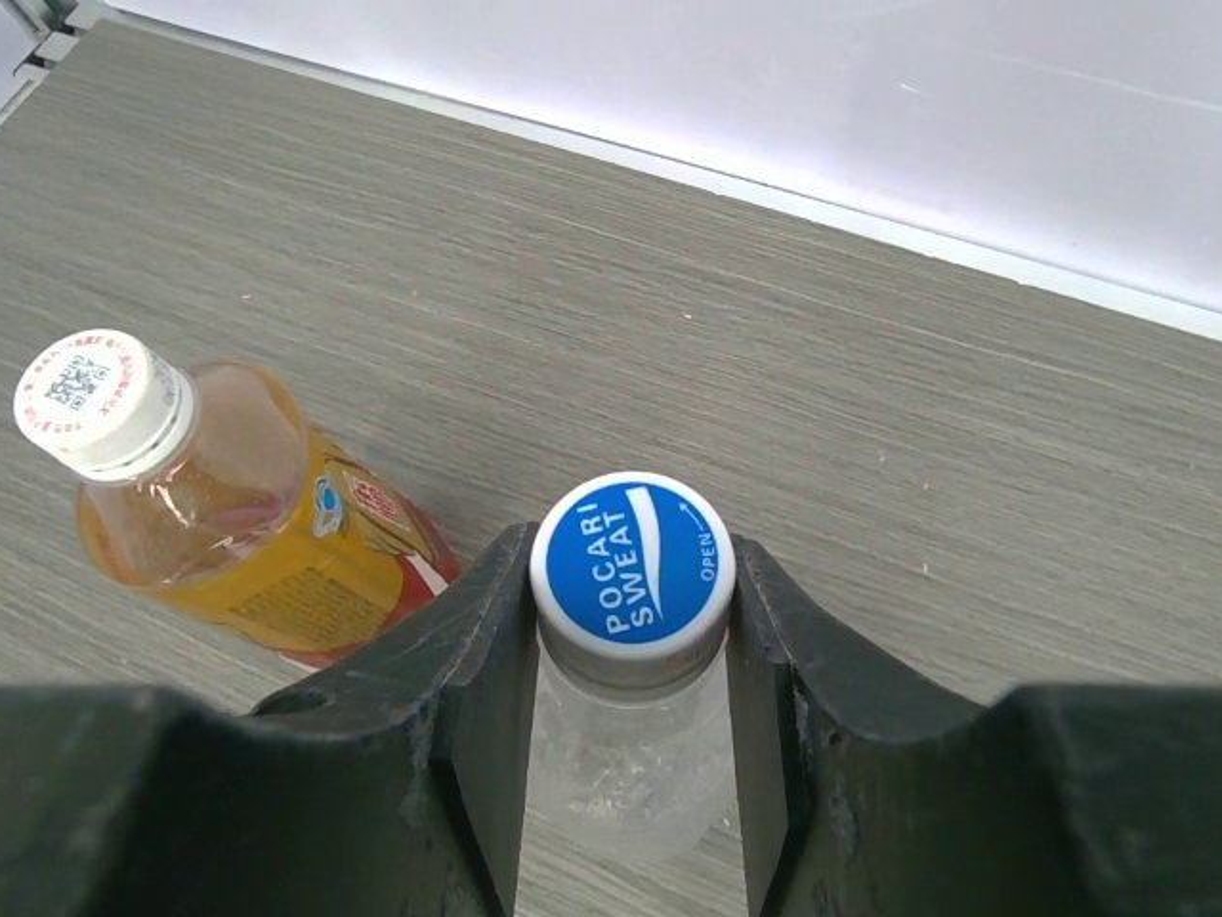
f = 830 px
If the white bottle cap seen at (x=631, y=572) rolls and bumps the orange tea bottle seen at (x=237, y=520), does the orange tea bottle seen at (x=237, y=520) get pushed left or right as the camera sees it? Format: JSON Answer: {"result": "left"}
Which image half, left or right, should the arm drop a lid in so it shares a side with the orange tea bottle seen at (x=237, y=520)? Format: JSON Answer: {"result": "left"}
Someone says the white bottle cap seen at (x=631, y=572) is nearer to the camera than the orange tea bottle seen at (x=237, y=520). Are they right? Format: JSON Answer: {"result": "yes"}
